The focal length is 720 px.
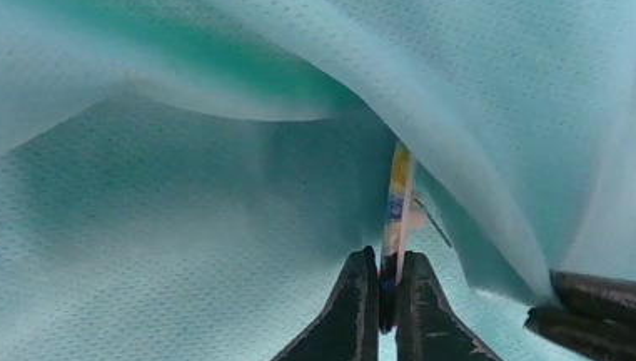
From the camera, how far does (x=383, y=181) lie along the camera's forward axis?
0.15 m

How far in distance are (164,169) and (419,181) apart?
4.9 centimetres

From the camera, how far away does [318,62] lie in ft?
0.42

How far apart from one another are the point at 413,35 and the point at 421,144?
25 mm

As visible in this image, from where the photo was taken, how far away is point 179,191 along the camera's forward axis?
13.8 centimetres

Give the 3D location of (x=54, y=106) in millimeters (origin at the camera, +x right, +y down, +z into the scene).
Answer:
(-40, -11, 115)

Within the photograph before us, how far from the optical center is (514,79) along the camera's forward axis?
15.5cm

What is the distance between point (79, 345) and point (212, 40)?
0.06m

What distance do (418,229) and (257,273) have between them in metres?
0.03

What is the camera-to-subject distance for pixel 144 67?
12.1 centimetres

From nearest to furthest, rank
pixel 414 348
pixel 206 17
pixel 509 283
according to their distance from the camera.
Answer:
pixel 414 348, pixel 206 17, pixel 509 283

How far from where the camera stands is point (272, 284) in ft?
0.49

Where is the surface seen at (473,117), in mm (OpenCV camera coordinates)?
(34, -14, 154)

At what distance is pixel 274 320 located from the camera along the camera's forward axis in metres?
0.15

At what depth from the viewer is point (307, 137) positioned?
14.3 centimetres

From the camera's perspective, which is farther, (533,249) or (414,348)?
(533,249)

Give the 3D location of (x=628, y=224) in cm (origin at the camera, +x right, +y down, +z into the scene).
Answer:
(8.0, 1.1, 17.8)

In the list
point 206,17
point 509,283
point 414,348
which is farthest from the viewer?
point 509,283

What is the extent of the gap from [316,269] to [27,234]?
0.06m

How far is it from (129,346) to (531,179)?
0.09 meters

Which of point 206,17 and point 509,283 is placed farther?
point 509,283

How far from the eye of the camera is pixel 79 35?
0.12 metres
